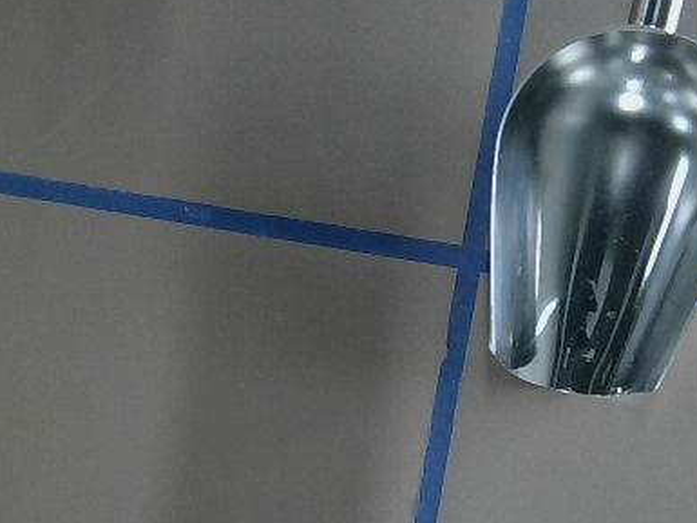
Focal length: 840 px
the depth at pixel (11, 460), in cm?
about 39.0 centimetres

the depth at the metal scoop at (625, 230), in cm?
about 31.4 centimetres

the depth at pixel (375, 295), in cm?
about 36.4 centimetres

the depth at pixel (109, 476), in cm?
about 38.3 centimetres

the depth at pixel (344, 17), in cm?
about 36.8 centimetres

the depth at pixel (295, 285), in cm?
about 37.0 centimetres

